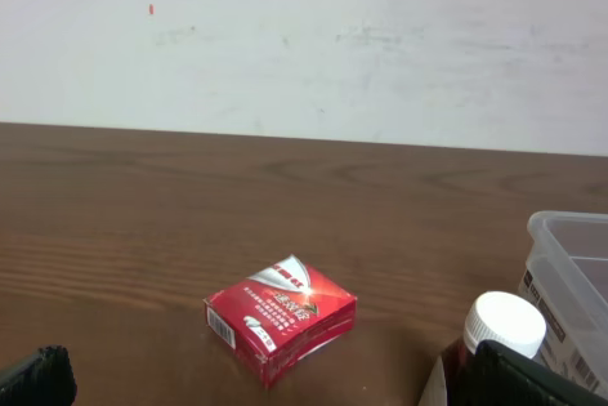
(1) how far away is the small red box from the camera in this shot
Tell me briefly.
Solution: 0.278 m or so.
(2) how wide would u say the small red box is
Tell me briefly.
Solution: Best guess: 0.086 m.
(3) how far away is the white cap from the camera in this shot
Tell me briefly.
Solution: 0.182 m or so.
(4) What is the Euclidean distance between the small red box at pixel (x=280, y=317) and the white cap at pixel (x=508, y=321)? Tell me briefly.
Solution: roughly 0.137 m
